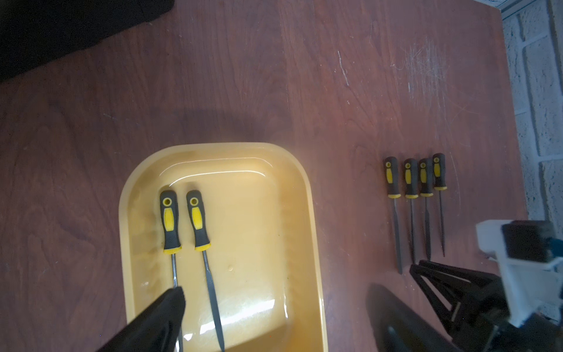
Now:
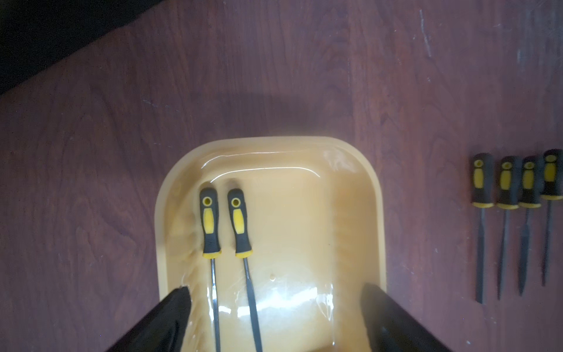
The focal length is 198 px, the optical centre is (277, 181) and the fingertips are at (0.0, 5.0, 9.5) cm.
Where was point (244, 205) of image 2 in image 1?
[201, 203]
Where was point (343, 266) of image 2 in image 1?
[291, 252]
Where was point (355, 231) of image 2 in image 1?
[297, 222]
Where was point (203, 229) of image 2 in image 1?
[163, 227]
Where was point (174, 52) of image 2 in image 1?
[134, 74]
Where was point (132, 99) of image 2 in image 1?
[92, 113]
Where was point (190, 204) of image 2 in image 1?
[151, 205]
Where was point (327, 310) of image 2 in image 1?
[280, 292]
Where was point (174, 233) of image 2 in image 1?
[135, 233]
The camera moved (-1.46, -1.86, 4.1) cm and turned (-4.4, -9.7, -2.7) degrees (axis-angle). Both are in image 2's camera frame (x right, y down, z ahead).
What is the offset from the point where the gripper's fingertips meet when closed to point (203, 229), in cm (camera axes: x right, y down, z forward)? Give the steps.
In image 1: (163, 227)
Lens distortion: small
Without the rotation = (163, 227) rotated by (4.4, 9.7, 2.7) degrees = (204, 204)
Disparity in y = 204 - 229 = -25 px
Pixels from centre = 204 - 181 = 23 px
Depth = (focal length * move down - pixels from centre * move ahead) / disparity = (198 * (-1.86) - 23 * 4.1) / (-25) = (-368.28 - 94.3) / (-25) = -462.58 / (-25) = 18.5 cm
Right of the camera: about -6.9 cm
Down from the camera: about 4.2 cm
From the fingertips = (right, down, depth) - fingertips = (-6.9, 4.2, 18.5) - (0.0, 5.0, 9.5) = (-6.9, -0.8, 9.0) cm
Is that point where the fingertips would close? no
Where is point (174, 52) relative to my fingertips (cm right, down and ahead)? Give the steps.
In image 1: (134, 74)
Lens distortion: small
Without the rotation = (134, 74) rotated by (4.4, 9.7, 2.7) degrees = (180, 60)
Disparity in y = 60 - 52 = 8 px, too small to triangulate
Depth: about 19.2 cm
Right of the camera: about -10.0 cm
Down from the camera: about -11.7 cm
From the fingertips = (right, down, depth) - fingertips = (-10.0, -11.7, 19.2) - (0.0, 5.0, 9.5) = (-10.0, -16.7, 9.7) cm
Is that point where the fingertips would close? no
